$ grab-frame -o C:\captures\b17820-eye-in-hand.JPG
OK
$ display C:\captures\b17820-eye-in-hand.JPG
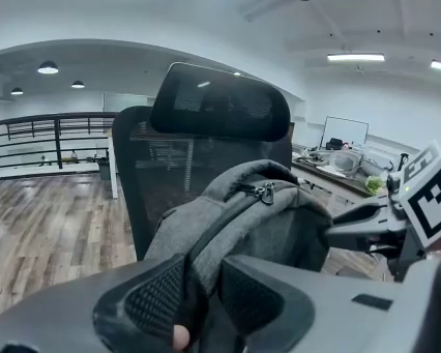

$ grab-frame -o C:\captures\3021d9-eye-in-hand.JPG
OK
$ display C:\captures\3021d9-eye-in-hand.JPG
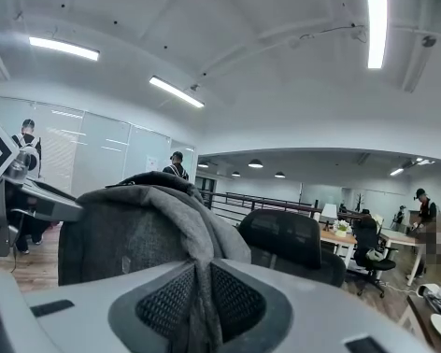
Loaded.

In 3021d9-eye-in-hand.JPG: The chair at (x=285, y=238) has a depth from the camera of 0.490 m.
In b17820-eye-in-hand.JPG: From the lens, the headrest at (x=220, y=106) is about 0.345 m away.
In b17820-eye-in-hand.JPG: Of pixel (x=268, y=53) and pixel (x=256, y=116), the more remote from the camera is pixel (x=268, y=53).
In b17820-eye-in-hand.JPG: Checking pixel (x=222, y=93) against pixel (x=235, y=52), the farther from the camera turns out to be pixel (x=235, y=52).
